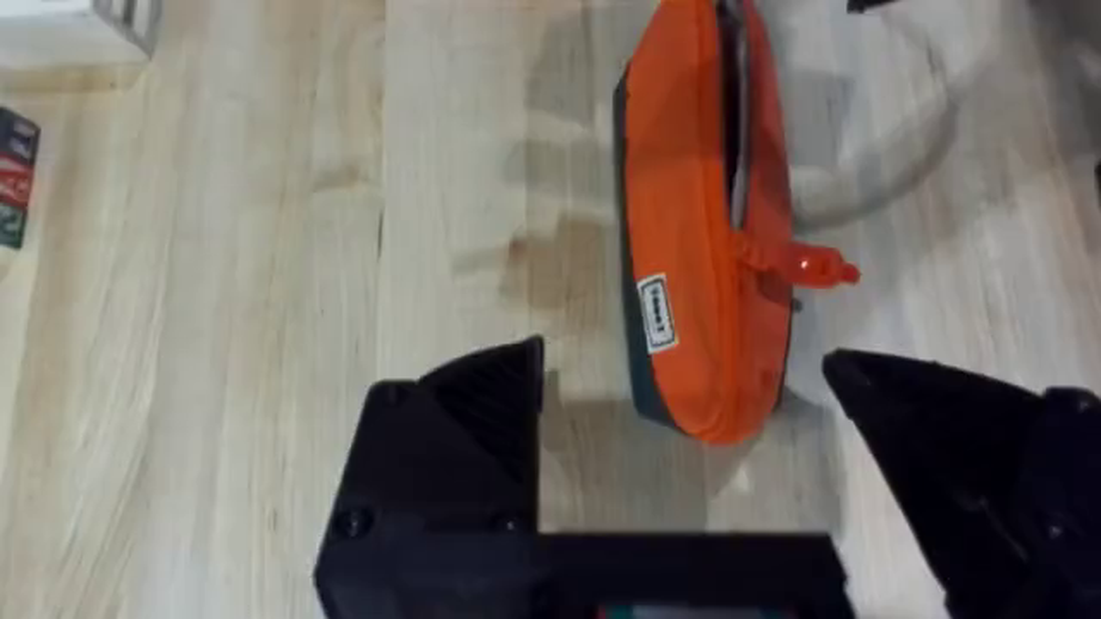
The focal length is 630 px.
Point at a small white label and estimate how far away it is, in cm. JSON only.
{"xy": [658, 310], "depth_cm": 30.6}
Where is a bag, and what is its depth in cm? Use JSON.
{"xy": [714, 226], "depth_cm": 25.9}
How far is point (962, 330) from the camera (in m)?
0.336
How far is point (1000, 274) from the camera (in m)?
0.341
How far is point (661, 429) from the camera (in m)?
0.340
